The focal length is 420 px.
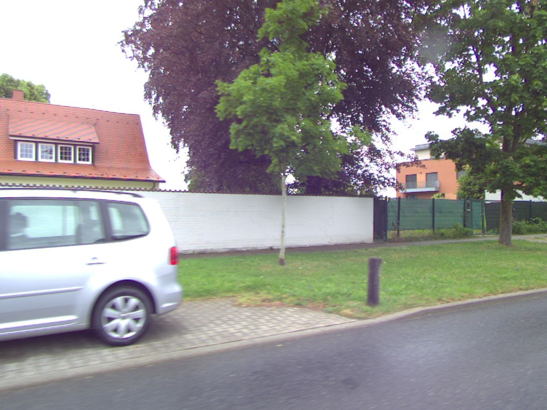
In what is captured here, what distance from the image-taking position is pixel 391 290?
23.6 ft

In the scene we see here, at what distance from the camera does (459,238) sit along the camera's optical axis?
18.6 metres

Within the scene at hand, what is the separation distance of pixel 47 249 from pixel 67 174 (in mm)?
22159

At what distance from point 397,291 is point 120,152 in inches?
1021

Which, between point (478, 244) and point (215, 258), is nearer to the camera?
point (215, 258)

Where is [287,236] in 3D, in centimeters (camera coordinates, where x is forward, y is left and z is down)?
(1603, -51, 114)

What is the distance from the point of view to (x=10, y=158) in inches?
967

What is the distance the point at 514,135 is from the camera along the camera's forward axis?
1606 centimetres

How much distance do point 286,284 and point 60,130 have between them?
24.6 metres

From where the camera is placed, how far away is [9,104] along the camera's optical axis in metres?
26.9

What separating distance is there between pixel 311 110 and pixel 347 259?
3.89 meters

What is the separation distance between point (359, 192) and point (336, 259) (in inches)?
337

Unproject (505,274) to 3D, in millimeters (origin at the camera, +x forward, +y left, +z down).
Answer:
(9256, -4919, 1417)

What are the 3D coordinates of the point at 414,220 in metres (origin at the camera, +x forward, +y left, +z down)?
(20.29, -6.61, 0.71)

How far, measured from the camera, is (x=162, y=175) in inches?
1074

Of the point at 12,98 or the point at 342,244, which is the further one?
the point at 12,98

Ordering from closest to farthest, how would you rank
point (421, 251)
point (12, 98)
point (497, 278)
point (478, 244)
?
1. point (497, 278)
2. point (421, 251)
3. point (478, 244)
4. point (12, 98)

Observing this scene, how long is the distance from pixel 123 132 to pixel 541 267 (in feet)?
89.5

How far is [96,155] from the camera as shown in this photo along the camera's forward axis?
91.5 ft

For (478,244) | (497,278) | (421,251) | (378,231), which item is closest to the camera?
(497,278)

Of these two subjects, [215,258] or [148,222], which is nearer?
[148,222]

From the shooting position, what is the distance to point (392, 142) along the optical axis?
60.4 feet

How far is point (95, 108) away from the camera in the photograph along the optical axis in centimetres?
3035
